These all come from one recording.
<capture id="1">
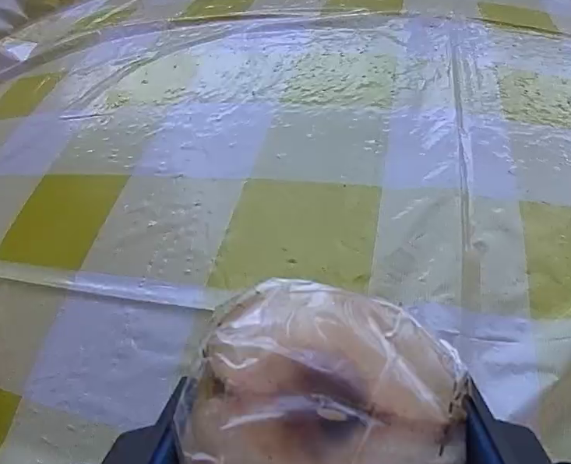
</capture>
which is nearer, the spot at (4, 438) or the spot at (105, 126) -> the spot at (4, 438)
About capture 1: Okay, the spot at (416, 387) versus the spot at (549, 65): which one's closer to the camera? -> the spot at (416, 387)
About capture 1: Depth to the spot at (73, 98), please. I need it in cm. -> 28.2 centimetres
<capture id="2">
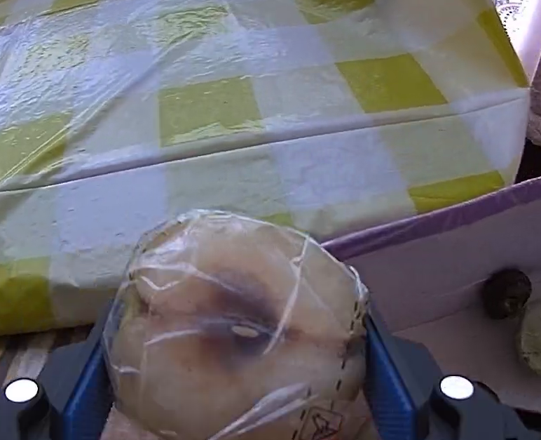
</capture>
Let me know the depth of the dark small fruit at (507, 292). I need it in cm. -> 24.8 centimetres
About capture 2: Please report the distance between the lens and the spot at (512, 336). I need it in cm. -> 25.8 centimetres
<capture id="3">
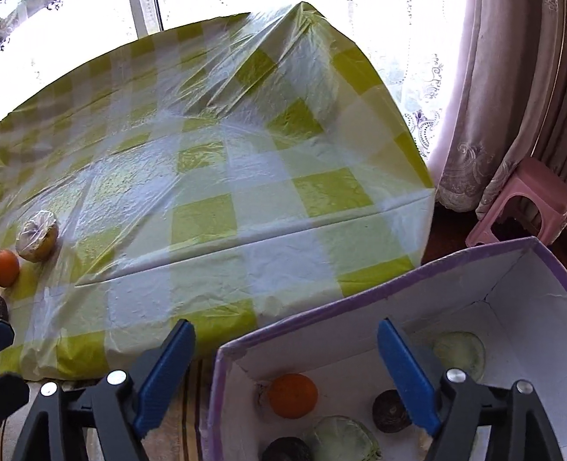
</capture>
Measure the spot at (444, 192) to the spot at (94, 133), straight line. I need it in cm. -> 119.9 centimetres
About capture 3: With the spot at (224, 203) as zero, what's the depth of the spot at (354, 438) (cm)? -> -8.2 centimetres
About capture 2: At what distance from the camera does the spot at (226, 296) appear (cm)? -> 9.7 centimetres
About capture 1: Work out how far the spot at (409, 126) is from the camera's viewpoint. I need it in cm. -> 21.4 centimetres
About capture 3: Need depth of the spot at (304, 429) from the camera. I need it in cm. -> 18.6 centimetres
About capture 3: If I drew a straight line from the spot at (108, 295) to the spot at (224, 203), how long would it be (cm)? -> 12.6 centimetres
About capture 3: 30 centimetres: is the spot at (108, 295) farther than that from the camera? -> no
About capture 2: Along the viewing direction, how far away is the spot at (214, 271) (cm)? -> 10.0 centimetres
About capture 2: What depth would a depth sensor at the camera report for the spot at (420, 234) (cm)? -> 18.9 centimetres
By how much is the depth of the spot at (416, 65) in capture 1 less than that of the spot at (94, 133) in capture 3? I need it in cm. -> 16.3 centimetres
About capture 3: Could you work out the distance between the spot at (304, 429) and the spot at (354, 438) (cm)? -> 5.6 centimetres
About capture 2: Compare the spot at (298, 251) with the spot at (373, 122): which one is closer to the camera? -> the spot at (298, 251)
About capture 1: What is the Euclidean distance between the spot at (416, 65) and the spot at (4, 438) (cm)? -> 26.4 centimetres
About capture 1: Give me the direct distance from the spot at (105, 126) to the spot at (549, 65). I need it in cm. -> 25.9 centimetres
